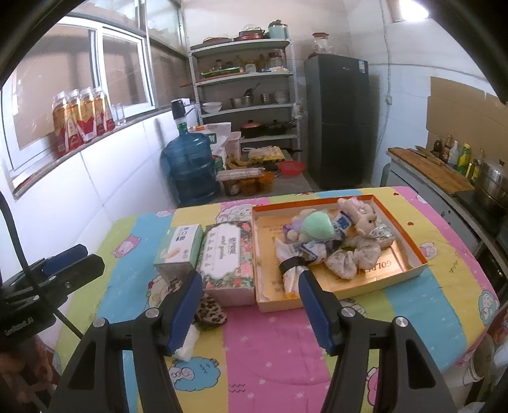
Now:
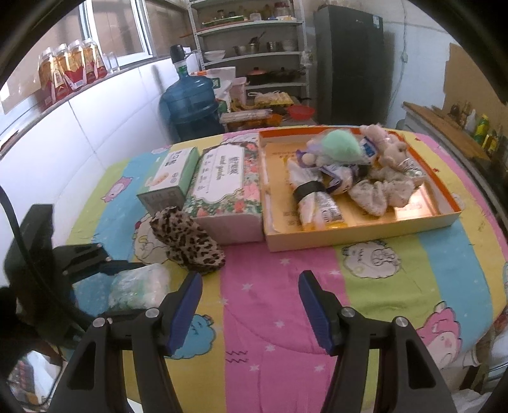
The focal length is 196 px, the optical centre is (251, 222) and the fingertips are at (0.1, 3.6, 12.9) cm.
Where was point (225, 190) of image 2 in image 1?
[227, 268]
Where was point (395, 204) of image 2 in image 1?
[364, 267]
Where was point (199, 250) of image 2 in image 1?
[208, 312]
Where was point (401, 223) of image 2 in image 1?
[367, 285]
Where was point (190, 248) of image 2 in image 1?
[201, 310]
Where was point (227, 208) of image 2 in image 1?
[228, 283]
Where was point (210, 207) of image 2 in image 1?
[215, 281]
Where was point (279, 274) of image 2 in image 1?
[268, 329]
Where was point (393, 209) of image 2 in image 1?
[363, 271]
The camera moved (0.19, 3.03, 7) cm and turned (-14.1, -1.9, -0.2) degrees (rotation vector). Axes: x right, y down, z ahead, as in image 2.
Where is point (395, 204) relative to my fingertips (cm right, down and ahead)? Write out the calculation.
Match in image 1: (364, 267)
Lens distortion: too large to triangulate
Depth by eye ≈ 20.5 cm
Right of the camera ≈ 18.8 cm
Down from the camera ≈ -2.4 cm
From the fingertips = (right, down, depth) - fingertips = (18.8, -2.4, 20.5) - (0.1, 3.6, 12.9) = (18.7, -6.0, 7.6) cm
Between the fingers? no
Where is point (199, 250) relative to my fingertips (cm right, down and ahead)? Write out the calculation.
Match in image 1: (208, 312)
Lens distortion: too large to triangulate
Depth by eye ≈ 18.3 cm
Right of the camera ≈ -5.1 cm
Down from the camera ≈ 2.7 cm
From the fingertips = (right, down, depth) - fingertips = (-5.1, 2.7, 18.3) - (0.1, 3.6, 12.9) = (-5.2, -0.9, 5.4) cm
Between the fingers? no
